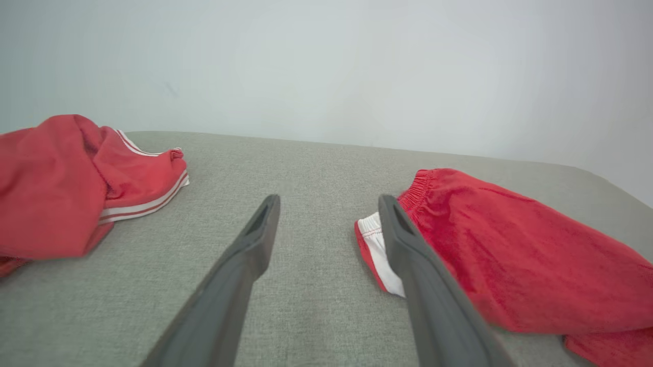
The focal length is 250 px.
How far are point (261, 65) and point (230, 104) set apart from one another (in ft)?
0.34

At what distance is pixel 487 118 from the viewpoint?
1.931 feet

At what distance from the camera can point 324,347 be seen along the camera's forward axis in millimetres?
160

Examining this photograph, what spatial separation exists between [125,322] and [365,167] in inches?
11.40

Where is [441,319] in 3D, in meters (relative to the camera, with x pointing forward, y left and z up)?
(0.054, -0.026, -0.032)

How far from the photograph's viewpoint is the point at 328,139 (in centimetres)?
57.8

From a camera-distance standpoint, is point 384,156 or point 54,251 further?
point 384,156

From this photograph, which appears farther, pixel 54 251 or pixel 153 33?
pixel 153 33

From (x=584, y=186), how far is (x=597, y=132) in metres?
0.37

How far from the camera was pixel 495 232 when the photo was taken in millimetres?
196

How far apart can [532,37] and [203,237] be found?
2.309ft

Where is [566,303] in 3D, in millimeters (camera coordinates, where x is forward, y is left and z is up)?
(164, -169, -89)

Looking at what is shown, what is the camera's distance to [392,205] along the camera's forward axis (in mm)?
93

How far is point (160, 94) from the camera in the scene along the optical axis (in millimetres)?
491

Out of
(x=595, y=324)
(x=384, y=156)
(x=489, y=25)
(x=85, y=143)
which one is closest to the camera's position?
(x=595, y=324)

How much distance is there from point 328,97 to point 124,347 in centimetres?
48.7

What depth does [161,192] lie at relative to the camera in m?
0.23

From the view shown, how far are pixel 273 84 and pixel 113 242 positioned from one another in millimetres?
393

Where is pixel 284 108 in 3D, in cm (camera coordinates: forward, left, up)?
(53.0, 8.6, 14.4)

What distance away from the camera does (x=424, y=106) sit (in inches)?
22.02

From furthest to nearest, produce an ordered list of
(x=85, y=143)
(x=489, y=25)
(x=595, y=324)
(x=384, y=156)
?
(x=489, y=25) > (x=384, y=156) > (x=85, y=143) > (x=595, y=324)

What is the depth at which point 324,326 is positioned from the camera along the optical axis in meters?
0.17

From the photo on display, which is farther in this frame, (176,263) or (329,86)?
(329,86)
